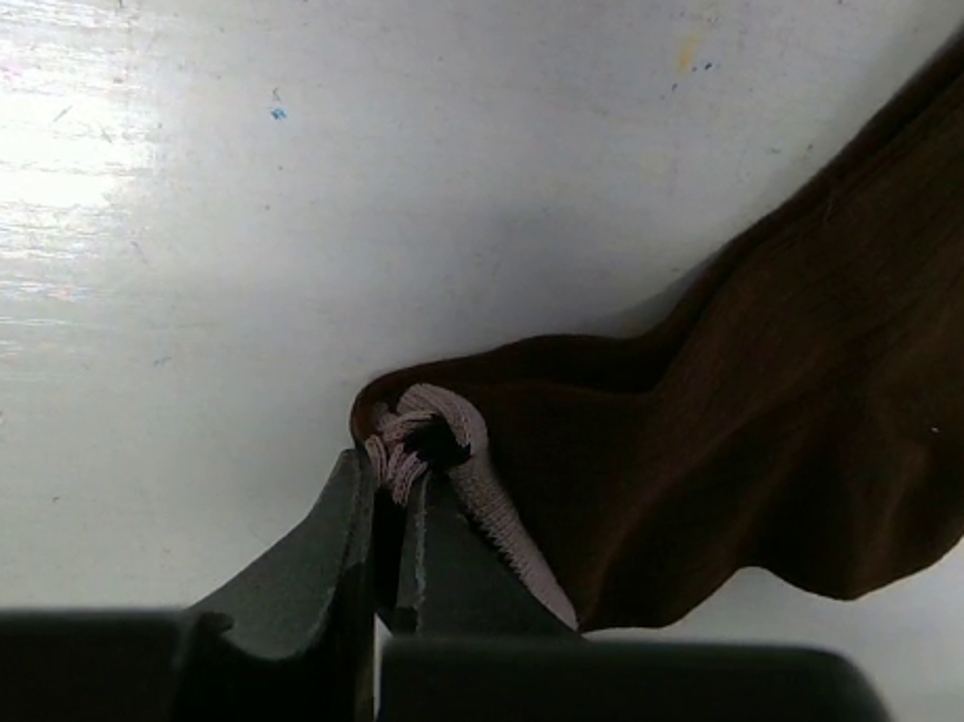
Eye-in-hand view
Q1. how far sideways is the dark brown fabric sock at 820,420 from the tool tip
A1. Right by 3.3 inches

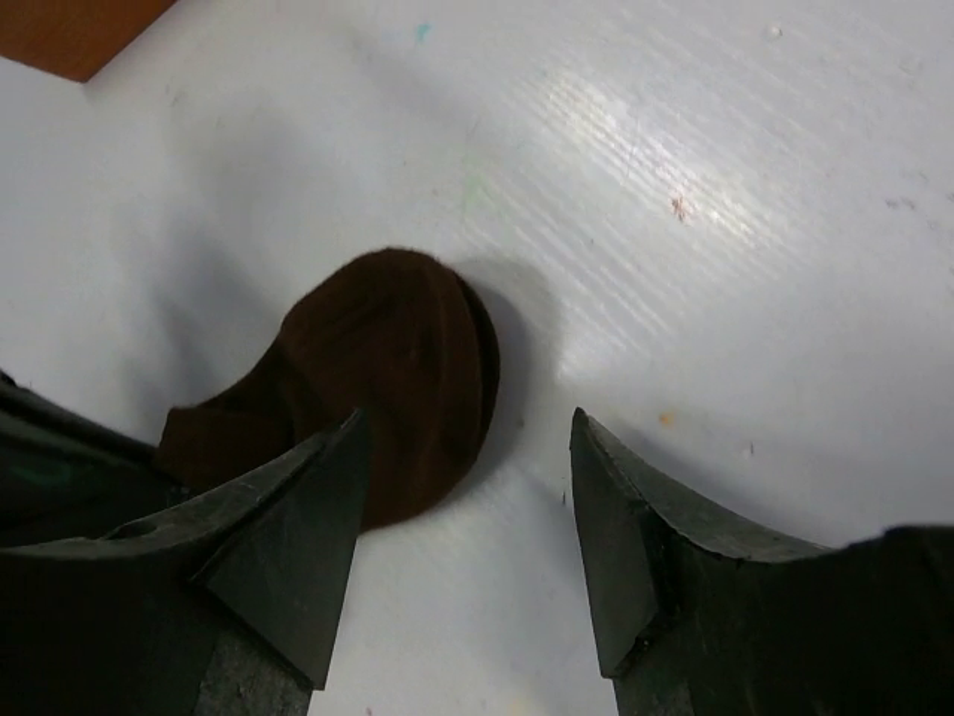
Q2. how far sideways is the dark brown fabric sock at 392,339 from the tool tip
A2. Left by 1.0 inches

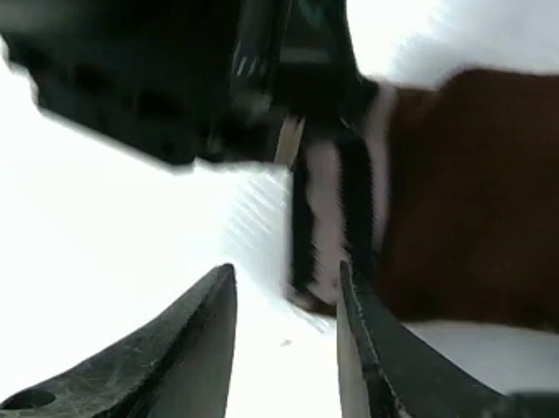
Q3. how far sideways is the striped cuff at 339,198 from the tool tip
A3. Right by 0.6 inches

